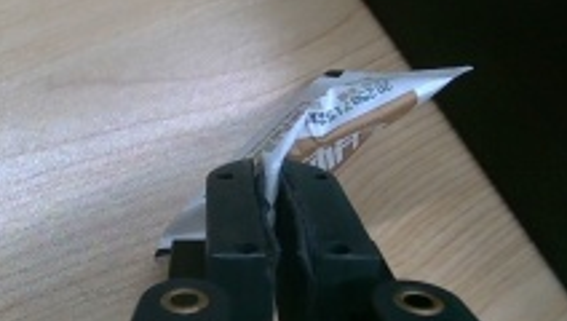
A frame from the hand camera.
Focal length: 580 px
the small sachet at pixel (x=351, y=108) camera distance: 4.7 inches
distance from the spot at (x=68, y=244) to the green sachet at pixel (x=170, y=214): can't see any green sachet
the spot at (x=447, y=161) depth estimate: 6.3 inches
depth to the spot at (x=560, y=300): 6.1 inches
